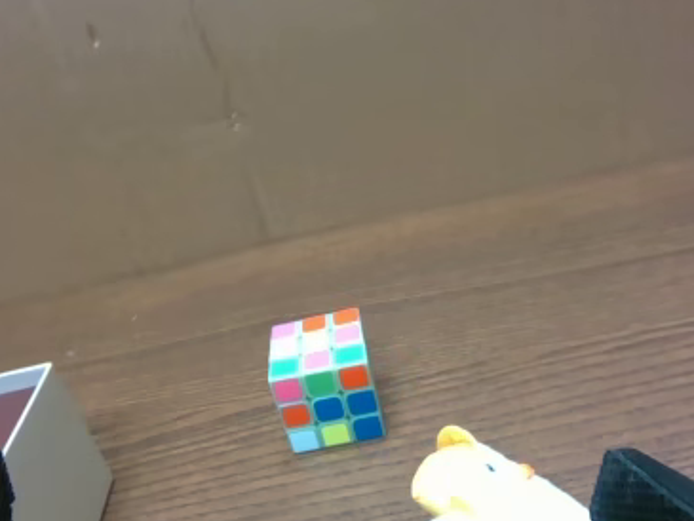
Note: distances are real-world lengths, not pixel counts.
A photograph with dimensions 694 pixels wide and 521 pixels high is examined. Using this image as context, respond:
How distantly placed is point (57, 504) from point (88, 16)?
0.420 m

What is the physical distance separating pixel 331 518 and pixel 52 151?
1.499 ft

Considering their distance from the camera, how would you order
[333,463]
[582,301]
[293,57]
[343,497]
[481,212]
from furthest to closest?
[481,212], [293,57], [582,301], [333,463], [343,497]

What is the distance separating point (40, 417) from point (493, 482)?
0.223 m

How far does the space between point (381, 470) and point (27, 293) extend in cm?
49.7

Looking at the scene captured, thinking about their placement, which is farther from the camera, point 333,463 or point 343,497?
point 333,463

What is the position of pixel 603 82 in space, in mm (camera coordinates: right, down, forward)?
(230, -160, 575)

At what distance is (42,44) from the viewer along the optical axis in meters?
0.538

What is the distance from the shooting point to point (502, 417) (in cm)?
35.5

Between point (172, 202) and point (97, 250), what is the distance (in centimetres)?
10.2

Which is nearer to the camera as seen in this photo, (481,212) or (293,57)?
(293,57)

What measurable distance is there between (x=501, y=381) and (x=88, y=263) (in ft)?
1.501

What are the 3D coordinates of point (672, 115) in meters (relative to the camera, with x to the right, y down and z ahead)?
(0.297, -0.134, 0.591)

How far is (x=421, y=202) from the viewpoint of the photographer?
623mm

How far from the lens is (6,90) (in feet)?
1.820

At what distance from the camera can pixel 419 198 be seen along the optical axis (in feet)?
2.040

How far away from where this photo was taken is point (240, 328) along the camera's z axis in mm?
503

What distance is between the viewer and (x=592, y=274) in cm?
46.2

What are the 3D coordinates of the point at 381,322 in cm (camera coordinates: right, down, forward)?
(2.5, 4.6, 46.8)

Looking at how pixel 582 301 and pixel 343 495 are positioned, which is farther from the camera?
pixel 582 301

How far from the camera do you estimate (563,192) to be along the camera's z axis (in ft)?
1.939

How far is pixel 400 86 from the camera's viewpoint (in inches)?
22.45

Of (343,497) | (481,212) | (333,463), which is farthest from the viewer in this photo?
(481,212)
